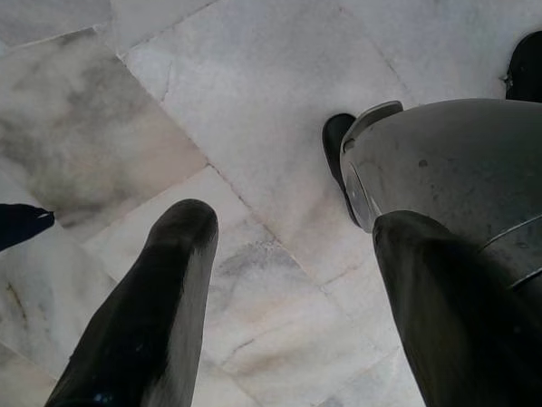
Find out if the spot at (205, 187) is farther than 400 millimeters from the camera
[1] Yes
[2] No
1
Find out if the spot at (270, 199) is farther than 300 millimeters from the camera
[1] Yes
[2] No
1
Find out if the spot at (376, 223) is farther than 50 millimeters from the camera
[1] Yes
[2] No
1
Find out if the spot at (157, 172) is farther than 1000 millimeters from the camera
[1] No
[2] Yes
1
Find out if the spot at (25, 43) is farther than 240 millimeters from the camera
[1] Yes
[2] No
1
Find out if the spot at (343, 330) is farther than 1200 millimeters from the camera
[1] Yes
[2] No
2
